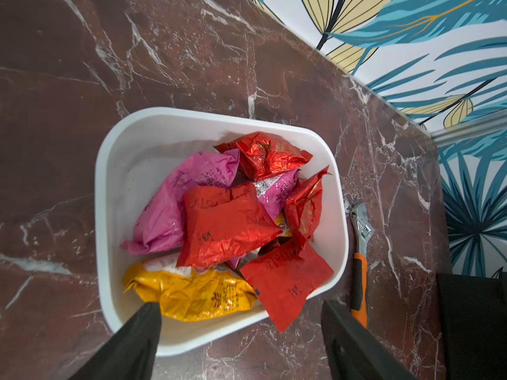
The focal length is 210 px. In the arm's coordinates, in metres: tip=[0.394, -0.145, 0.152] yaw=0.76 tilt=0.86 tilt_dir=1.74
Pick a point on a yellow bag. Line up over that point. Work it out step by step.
Yellow bag: at (194, 293)
Spot straight below the gripper: (181, 279)
Offset right in the picture ≈ 0.009 m
Offset up in the picture ≈ -0.010 m
Picture right, in the arm's axes = (cos(yaw), sin(yaw)) = (cos(0.76), sin(0.76)) = (0.725, 0.689)
Picture up, in the arm's axes = (-sin(yaw), cos(yaw)) = (-0.689, 0.725)
Move = offset right * picture right + offset up * picture up = 0.009 * (0.725, 0.689) + (-0.010) * (-0.689, 0.725) = (0.013, -0.001) m
New position = tip + move = (0.394, -0.145) + (0.013, -0.001) = (0.407, -0.146) m
Distance to move = sqrt(0.013^2 + (-0.001)^2) = 0.013 m
Lined up before the move (within 0.02 m)? 0.013 < 0.02, so yes
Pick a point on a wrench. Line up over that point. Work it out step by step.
Wrench: at (359, 256)
Spot straight below the gripper: (181, 279)
Offset right in the picture ≈ 0.300 m
Offset up in the picture ≈ 0.001 m
Picture right, in the arm's axes = (cos(yaw), sin(yaw)) = (cos(0.76), sin(0.76)) = (0.725, 0.689)
Picture up, in the arm's axes = (-sin(yaw), cos(yaw)) = (-0.689, 0.725)
Move = offset right * picture right + offset up * picture up = 0.300 * (0.725, 0.689) + 0.001 * (-0.689, 0.725) = (0.217, 0.207) m
New position = tip + move = (0.394, -0.145) + (0.217, 0.207) = (0.611, 0.062) m
Distance to move = sqrt(0.217^2 + 0.207^2) = 0.300 m
Lined up before the move (within 0.02 m)? 0.300 >= 0.02, so no
